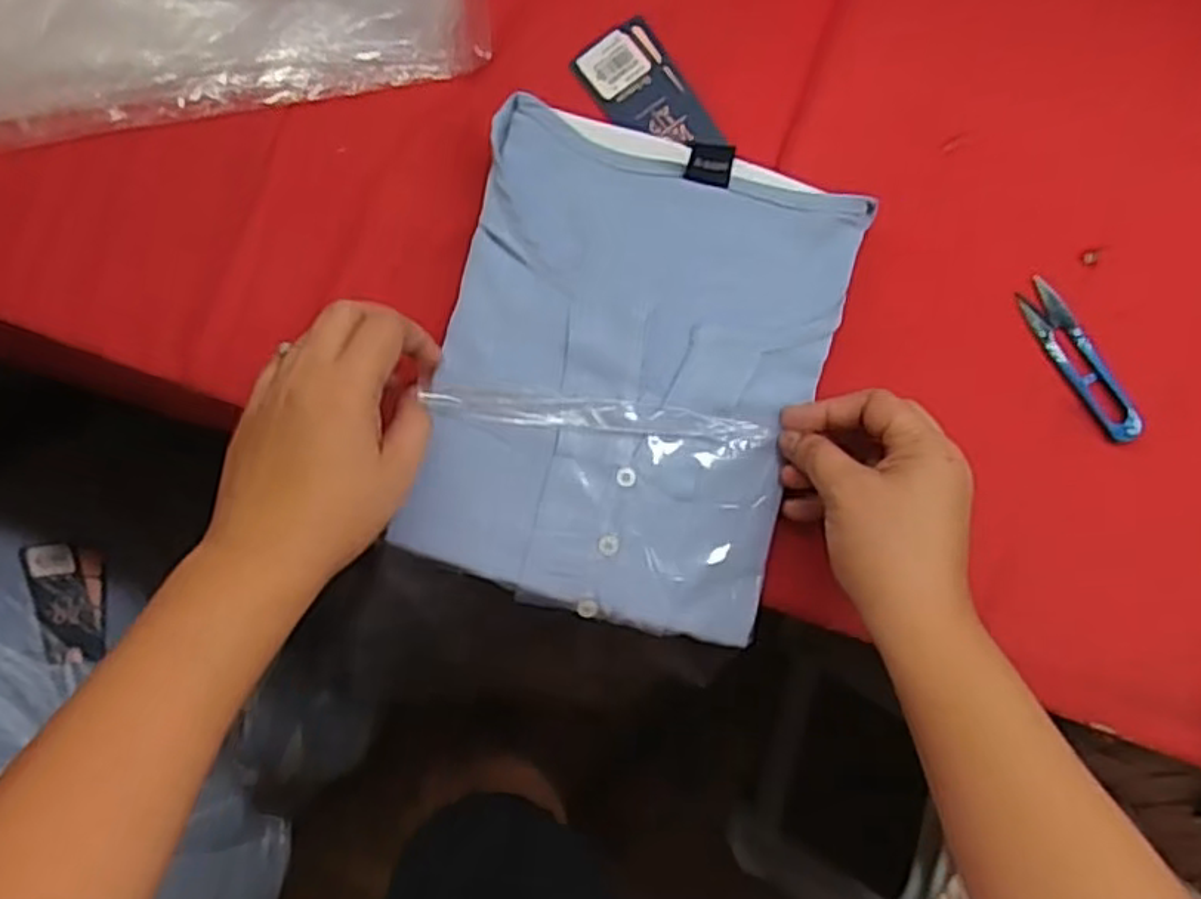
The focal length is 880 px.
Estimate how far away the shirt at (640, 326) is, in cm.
47.7
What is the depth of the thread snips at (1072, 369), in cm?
50.4
